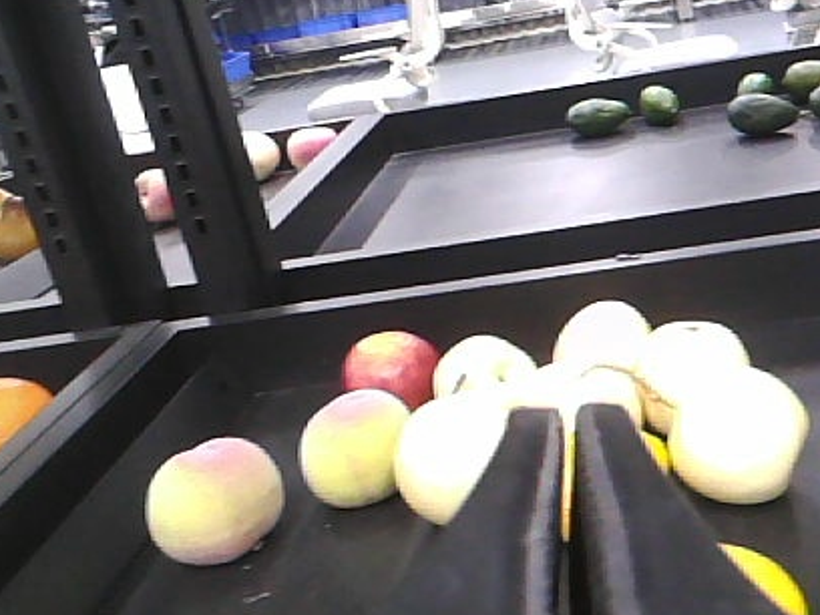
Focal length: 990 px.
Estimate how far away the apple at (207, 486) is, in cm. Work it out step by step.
Actual size: about 7.8 cm
Edge pixels: (190, 448), (239, 558)
Size in the image = sqrt((239 - 190)^2 + (558 - 448)^2) = 120 px
Distance = focal length * actual size / size in the image = 990 * 7.8 / 120 = 64.3 cm
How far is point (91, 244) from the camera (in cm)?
90.4
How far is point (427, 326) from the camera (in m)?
0.85
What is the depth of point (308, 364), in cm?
87.1
